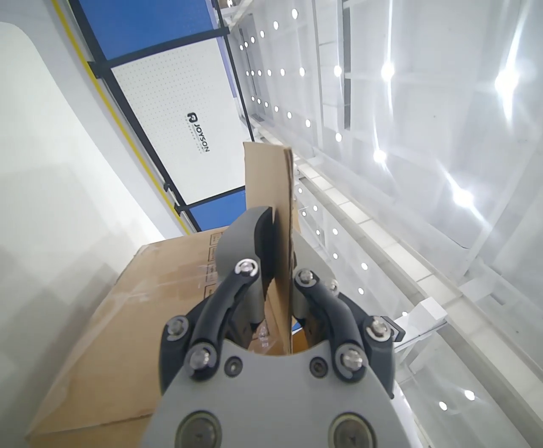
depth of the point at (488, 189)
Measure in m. Roughly 4.760 m
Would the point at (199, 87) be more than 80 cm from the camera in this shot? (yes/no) Yes
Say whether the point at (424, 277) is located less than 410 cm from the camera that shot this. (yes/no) No
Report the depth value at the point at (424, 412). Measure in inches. Roughly 214.6 in
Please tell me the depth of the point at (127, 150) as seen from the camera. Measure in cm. Roughly 174.2 cm
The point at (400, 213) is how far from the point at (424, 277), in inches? Roughly 87.9 in
